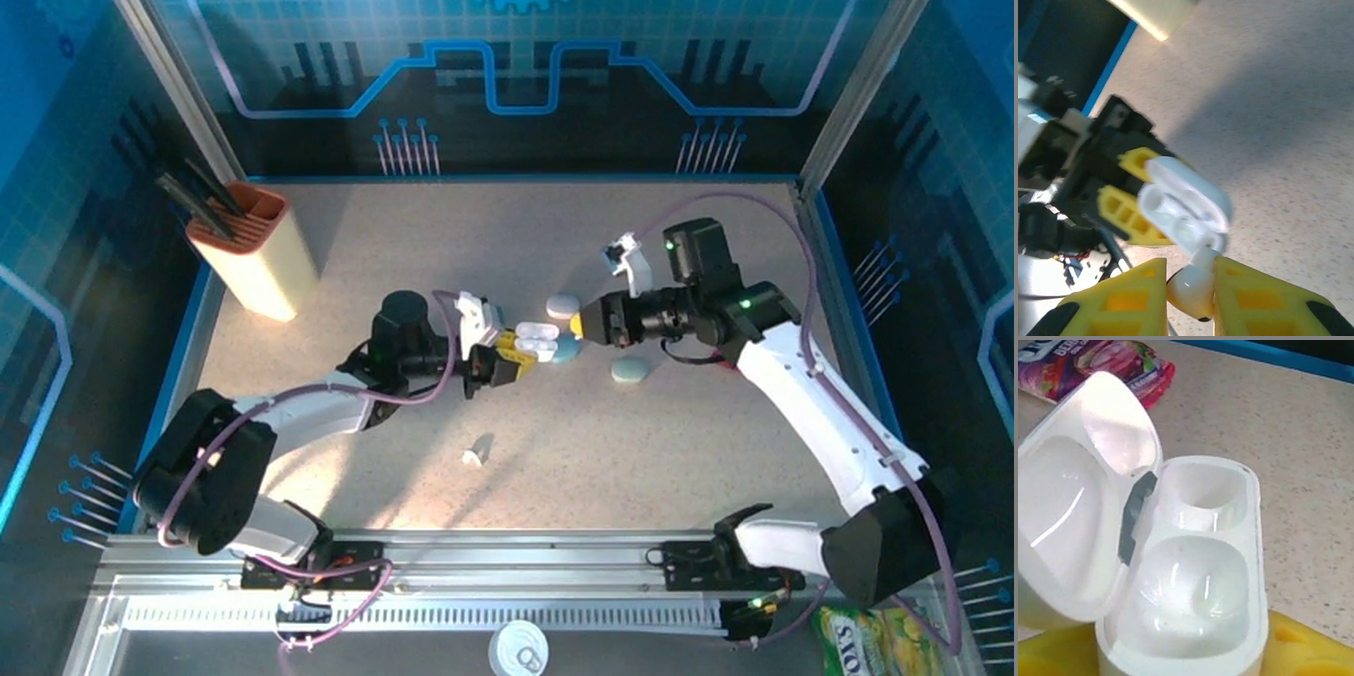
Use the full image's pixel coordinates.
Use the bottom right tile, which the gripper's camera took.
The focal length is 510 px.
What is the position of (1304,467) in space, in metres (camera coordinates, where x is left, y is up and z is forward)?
(-0.106, 0.037, 0.457)

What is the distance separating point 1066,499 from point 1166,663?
2.4cm

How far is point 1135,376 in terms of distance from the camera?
457mm

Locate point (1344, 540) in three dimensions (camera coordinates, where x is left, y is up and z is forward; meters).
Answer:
(-0.122, -0.024, 0.396)

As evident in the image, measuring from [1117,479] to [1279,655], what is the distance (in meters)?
0.035

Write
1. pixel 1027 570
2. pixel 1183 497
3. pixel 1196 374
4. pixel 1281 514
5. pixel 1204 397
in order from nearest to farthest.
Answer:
pixel 1027 570 < pixel 1183 497 < pixel 1281 514 < pixel 1204 397 < pixel 1196 374

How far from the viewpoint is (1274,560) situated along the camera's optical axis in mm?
367

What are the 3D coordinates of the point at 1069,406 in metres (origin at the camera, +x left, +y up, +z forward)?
(0.018, 0.016, 0.077)

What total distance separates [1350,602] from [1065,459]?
0.317m

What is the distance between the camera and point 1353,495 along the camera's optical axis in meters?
0.441

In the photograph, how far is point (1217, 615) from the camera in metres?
0.068

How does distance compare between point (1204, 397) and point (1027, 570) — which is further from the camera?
point (1204, 397)

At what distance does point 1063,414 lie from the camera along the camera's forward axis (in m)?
0.075

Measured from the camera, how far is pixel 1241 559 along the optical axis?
75 mm

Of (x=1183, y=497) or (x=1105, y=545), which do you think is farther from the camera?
(x=1183, y=497)

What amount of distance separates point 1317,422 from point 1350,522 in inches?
5.85

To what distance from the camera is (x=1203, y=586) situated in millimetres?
73

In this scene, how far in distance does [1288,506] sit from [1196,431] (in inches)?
4.58

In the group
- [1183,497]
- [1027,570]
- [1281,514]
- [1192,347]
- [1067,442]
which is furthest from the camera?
[1192,347]

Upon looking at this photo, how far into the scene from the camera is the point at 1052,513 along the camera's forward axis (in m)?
0.062

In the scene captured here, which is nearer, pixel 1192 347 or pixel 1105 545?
pixel 1105 545

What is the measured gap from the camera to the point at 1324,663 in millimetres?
71
